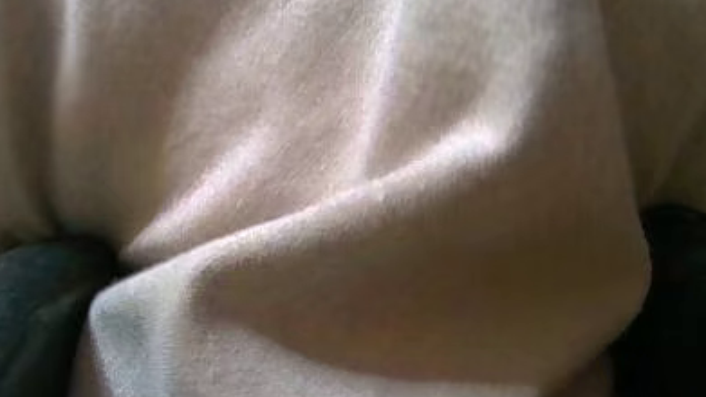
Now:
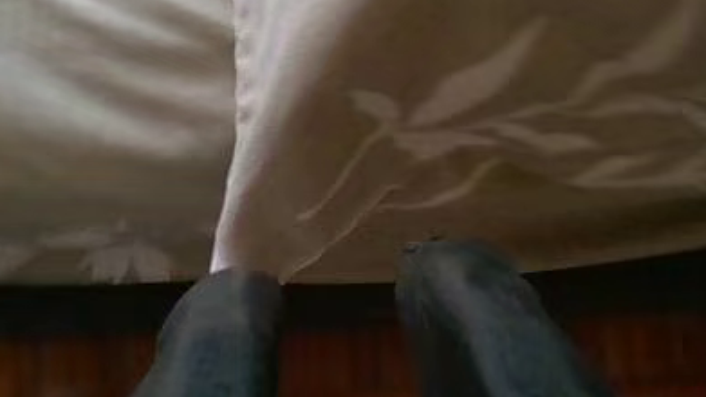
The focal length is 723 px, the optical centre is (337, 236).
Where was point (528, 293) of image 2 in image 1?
on the gripper
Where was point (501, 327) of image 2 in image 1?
on the gripper
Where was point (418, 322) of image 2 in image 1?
on the gripper
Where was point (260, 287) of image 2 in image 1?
on the gripper
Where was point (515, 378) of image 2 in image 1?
on the gripper
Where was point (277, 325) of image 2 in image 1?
on the gripper
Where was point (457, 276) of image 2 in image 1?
on the gripper
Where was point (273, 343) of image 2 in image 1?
on the gripper
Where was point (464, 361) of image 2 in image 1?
on the gripper
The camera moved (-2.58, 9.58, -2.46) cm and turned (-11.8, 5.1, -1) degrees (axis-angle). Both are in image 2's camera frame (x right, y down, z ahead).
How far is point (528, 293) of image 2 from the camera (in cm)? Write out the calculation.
Same point in image 1: it moves with the camera, so can't triangulate
Depth by eye ≈ 8.0 cm
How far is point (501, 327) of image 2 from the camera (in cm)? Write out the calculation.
Same point in image 1: it moves with the camera, so can't triangulate
Depth by eye ≈ 7.0 cm
